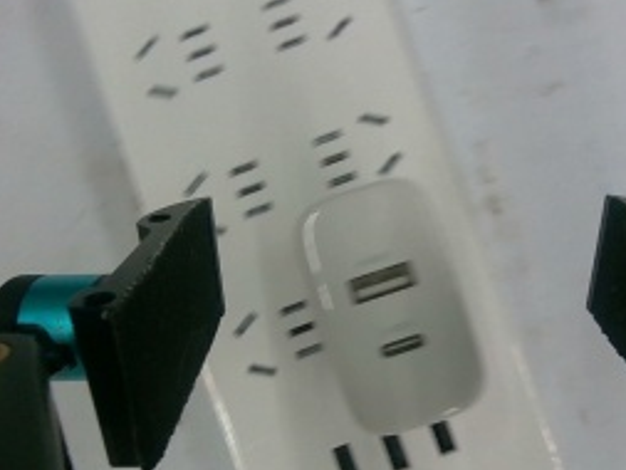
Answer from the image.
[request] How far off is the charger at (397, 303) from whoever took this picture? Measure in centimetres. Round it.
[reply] About 15 centimetres.
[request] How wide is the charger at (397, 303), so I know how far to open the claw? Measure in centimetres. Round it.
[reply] About 4 centimetres.
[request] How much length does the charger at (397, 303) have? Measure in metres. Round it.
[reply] About 0.07 metres.
